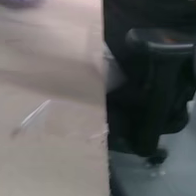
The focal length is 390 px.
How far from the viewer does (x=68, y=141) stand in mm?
314

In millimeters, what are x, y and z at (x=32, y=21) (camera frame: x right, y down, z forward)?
(-80, -94, 468)

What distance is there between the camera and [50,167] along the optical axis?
287mm

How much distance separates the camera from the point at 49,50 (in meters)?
0.423

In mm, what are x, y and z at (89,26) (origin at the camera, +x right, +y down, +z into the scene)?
(-11, -91, 490)

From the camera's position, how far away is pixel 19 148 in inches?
11.60

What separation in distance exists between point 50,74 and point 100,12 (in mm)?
190

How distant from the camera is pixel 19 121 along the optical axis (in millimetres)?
318

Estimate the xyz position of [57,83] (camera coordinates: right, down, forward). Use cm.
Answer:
(-3.9, -1.5, 37.7)

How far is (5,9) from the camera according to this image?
476 millimetres

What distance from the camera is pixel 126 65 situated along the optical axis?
2.979 feet

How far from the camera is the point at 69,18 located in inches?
19.56

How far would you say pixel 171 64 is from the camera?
2.720 ft
